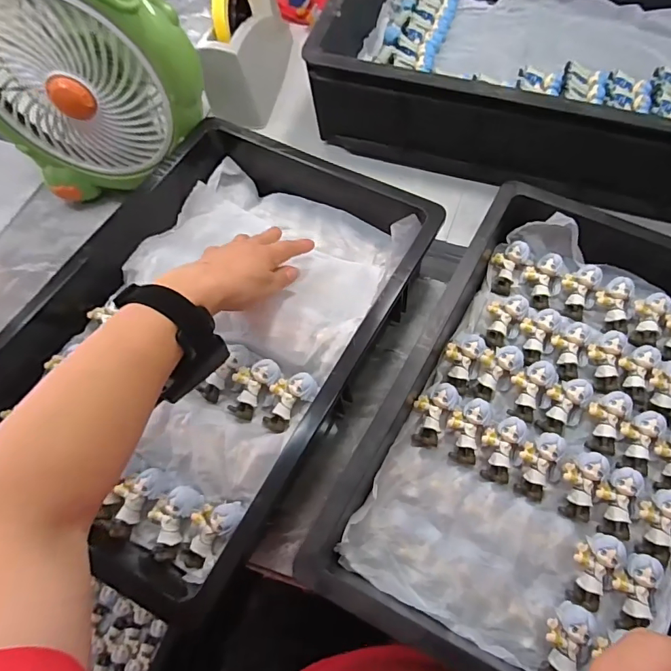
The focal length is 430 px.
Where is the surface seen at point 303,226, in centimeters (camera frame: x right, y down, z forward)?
(-3.4, -12.4, 54.3)

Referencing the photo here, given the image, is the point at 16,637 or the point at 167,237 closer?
the point at 16,637

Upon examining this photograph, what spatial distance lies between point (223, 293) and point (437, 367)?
0.714ft

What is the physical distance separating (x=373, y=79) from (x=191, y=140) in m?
0.218

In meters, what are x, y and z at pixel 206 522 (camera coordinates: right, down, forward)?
(-0.110, 0.166, 0.371)

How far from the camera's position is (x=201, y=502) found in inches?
15.39

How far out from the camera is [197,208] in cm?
54.8

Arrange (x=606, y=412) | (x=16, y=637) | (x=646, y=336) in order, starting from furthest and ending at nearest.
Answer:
(x=646, y=336), (x=606, y=412), (x=16, y=637)

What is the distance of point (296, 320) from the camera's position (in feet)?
1.480

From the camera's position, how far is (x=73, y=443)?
0.886 ft

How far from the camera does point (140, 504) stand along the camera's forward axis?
0.397 m

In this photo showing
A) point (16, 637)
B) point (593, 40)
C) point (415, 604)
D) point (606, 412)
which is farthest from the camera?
point (593, 40)

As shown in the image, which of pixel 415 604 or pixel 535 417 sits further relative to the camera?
pixel 535 417

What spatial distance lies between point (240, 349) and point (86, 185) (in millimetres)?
335

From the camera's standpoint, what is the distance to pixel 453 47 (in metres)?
0.683

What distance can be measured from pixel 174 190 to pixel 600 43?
2.144 ft

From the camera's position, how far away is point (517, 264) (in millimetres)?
476

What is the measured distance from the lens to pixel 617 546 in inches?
12.18

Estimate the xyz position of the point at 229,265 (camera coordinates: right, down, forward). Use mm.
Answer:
(-83, -52, 375)

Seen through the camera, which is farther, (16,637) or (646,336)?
(646,336)

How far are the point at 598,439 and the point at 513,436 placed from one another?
0.089m

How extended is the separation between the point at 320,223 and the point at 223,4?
0.301m

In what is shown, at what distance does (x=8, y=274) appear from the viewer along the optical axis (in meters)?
0.616
